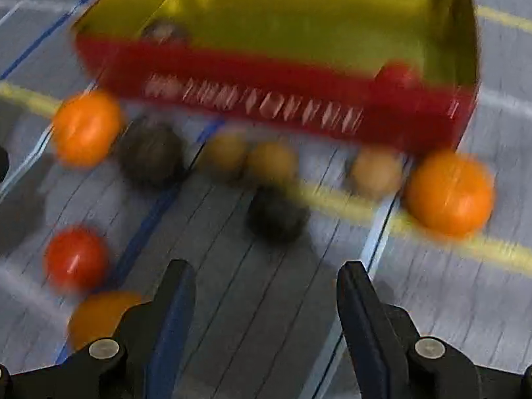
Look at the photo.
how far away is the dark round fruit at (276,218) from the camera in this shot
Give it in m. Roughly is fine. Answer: The depth is 0.17 m.
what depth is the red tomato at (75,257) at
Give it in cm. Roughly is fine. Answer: The red tomato at (75,257) sits about 16 cm away.
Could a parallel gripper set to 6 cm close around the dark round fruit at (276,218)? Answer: yes
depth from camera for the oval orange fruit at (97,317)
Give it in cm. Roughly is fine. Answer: About 14 cm from the camera.
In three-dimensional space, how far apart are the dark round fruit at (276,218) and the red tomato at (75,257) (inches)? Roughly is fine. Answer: approx 4 in
